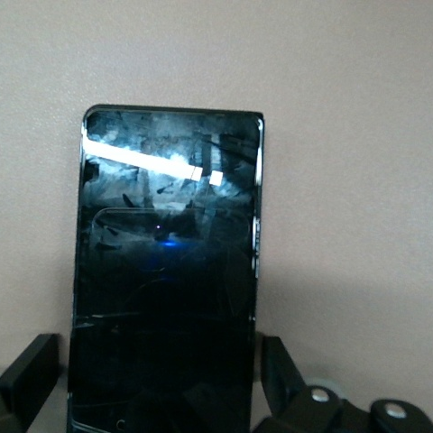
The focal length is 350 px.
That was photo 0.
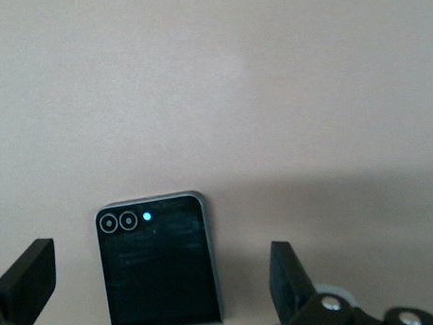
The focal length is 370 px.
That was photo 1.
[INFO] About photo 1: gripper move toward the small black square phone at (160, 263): 7 millimeters left, 41 millimeters down, 65 millimeters forward.
